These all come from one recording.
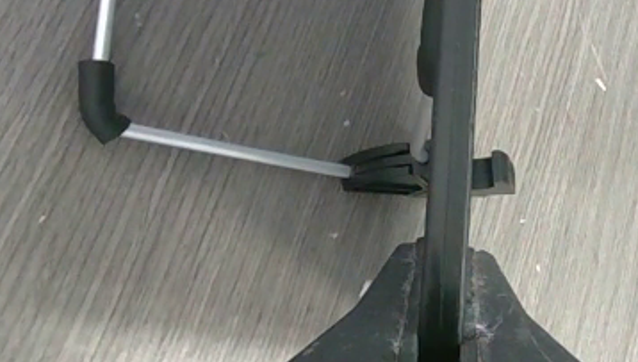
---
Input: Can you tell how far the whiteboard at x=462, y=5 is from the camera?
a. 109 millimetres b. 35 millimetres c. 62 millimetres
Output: a. 109 millimetres
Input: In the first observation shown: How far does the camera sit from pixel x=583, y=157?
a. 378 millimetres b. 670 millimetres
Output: a. 378 millimetres
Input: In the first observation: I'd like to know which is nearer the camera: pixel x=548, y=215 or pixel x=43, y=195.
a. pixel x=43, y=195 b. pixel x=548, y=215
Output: a. pixel x=43, y=195
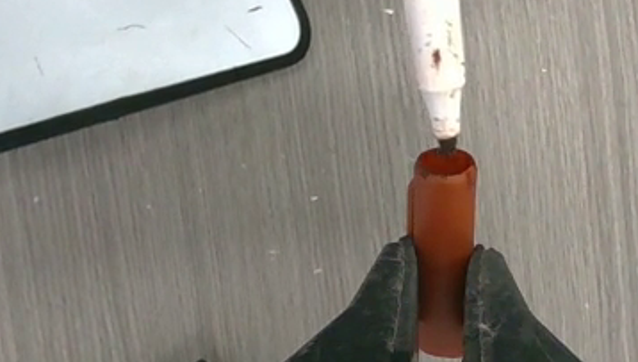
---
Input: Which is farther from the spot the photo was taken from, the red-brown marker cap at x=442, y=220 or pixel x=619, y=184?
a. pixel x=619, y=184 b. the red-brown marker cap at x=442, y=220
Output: a. pixel x=619, y=184
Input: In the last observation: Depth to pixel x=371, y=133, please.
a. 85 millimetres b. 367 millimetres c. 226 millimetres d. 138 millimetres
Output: b. 367 millimetres
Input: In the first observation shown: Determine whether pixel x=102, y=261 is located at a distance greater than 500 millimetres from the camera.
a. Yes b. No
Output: b. No
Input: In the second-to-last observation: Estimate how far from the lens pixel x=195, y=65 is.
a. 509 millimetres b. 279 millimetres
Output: b. 279 millimetres
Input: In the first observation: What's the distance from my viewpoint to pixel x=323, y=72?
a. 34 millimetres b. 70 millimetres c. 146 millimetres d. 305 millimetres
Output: d. 305 millimetres
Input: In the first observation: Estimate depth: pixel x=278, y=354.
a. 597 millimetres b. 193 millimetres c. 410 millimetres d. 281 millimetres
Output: d. 281 millimetres
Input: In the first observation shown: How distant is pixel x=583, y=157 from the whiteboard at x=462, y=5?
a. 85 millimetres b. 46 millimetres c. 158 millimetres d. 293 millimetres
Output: d. 293 millimetres
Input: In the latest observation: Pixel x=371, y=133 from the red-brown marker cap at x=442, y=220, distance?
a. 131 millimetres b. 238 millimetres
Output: b. 238 millimetres
